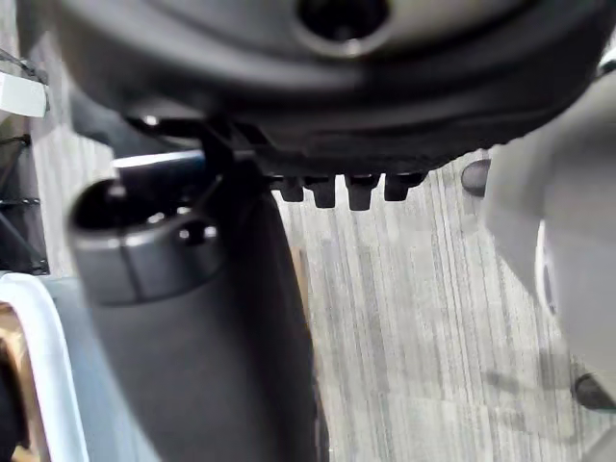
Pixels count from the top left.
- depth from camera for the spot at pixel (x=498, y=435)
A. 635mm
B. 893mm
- A
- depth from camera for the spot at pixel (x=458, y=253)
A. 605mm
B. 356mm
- A
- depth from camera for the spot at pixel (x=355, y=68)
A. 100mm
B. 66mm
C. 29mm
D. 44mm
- D
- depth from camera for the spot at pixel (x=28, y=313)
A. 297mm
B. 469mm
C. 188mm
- A
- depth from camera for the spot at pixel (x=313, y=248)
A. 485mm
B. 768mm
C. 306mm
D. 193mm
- B
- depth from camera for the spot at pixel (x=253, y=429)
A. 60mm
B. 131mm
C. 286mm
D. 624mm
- A
